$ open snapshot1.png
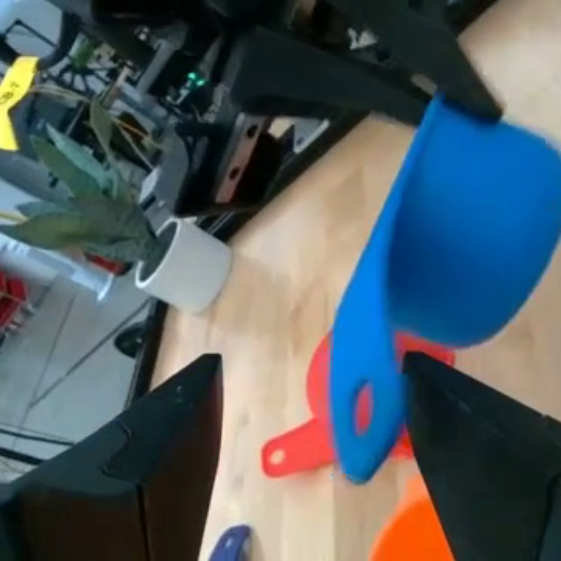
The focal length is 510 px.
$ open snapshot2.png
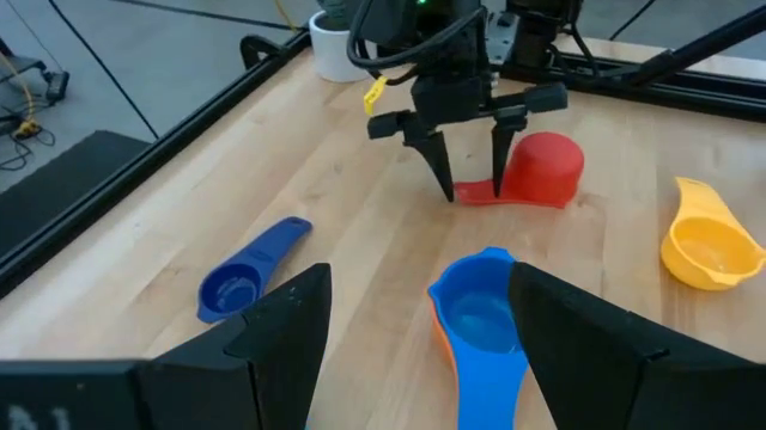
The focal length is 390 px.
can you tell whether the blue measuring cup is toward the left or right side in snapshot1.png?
right

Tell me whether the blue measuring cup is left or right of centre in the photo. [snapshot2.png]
left

